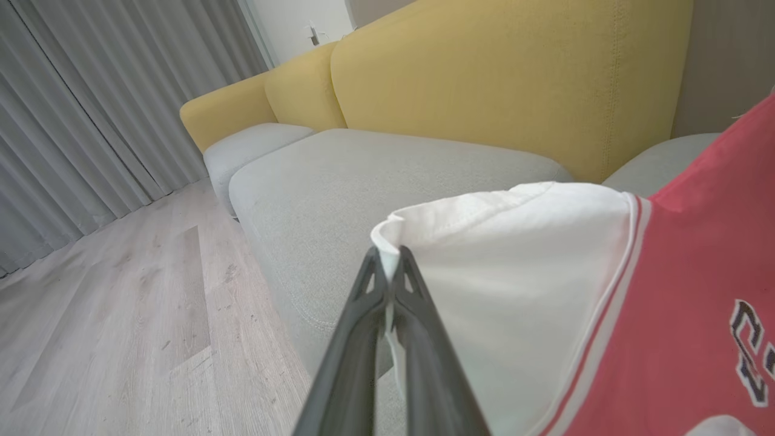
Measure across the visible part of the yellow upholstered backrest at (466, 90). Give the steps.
Actual span ≈ 110.7 cm
Edges: (335, 90), (678, 90)
Apparent span = 678 - 335 = 343 px
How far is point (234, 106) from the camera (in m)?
2.12
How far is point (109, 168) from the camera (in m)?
2.46
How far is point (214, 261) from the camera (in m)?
1.35
